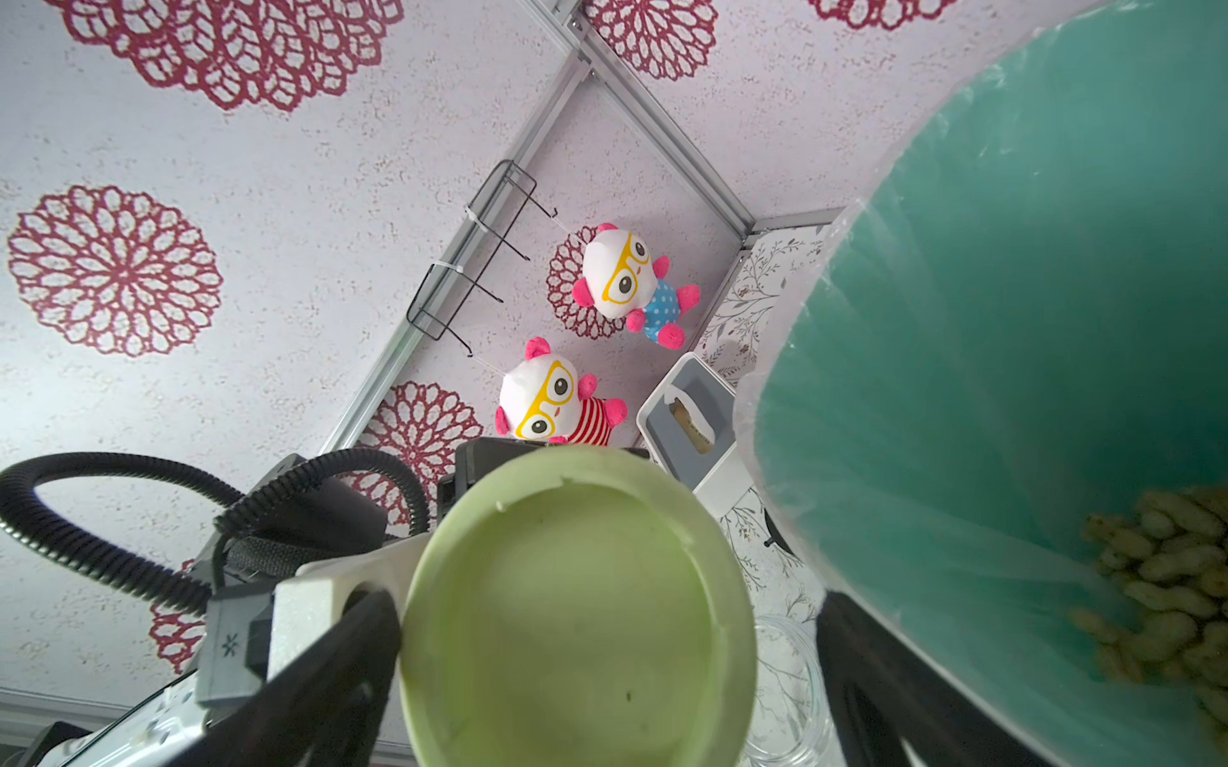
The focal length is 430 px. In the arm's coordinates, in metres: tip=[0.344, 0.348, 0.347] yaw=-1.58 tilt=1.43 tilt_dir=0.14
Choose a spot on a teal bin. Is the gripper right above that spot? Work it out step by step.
Teal bin: at (987, 381)
Going straight down, the gripper lands at: (612, 619)
Error right in the picture ≈ 0.097 m
Error up in the picture ≈ 0.125 m
Picture right, in the arm's axes = (cos(yaw), sin(yaw)) = (cos(-1.58), sin(-1.58)) = (-0.009, -1.000)
Picture up, in the arm's axes = (-sin(yaw), cos(yaw)) = (1.000, -0.009)
Move = error right * picture right + error up * picture up = 0.097 * (-0.009, -1.000) + 0.125 * (1.000, -0.009) = (0.124, -0.098) m
Goal = tip + move = (0.344, 0.348) + (0.124, -0.098) = (0.468, 0.250) m
Distance to move = sqrt(0.124^2 + (-0.098)^2) = 0.158 m
Lined up (within 0.02 m)? 0.158 >= 0.02, so no
